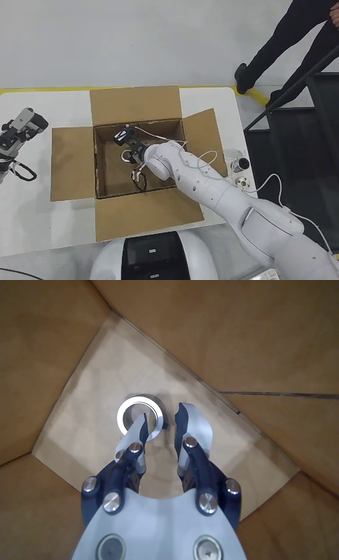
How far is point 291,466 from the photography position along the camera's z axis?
14.3 centimetres

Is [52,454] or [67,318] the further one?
[52,454]

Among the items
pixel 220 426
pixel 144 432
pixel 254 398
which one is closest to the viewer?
pixel 254 398

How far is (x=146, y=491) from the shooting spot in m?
0.162

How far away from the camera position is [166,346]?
0.123 metres

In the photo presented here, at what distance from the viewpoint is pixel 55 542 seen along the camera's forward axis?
112 millimetres

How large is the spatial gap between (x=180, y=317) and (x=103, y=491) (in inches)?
4.07

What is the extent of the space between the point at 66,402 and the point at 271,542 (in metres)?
0.279

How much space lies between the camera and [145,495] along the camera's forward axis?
16.3 centimetres

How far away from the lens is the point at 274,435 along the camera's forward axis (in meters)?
0.118

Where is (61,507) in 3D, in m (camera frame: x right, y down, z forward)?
(-0.125, 0.111, 0.142)

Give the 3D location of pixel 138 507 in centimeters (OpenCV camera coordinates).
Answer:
(-1.2, 4.2, 5.6)

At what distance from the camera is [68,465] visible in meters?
0.163

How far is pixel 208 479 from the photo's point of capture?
0.066 m

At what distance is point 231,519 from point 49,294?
0.168m

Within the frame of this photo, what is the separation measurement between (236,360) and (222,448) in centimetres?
11.0

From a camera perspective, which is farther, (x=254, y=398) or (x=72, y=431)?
(x=72, y=431)

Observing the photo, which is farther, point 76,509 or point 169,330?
point 76,509

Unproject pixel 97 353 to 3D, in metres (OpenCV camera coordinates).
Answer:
(-0.074, -0.067, 0.135)

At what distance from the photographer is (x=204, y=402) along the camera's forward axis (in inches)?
5.40

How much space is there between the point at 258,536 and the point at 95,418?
23.7 centimetres

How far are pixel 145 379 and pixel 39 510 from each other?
0.185 metres

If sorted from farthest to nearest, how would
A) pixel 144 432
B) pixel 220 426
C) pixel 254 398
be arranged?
pixel 220 426
pixel 144 432
pixel 254 398
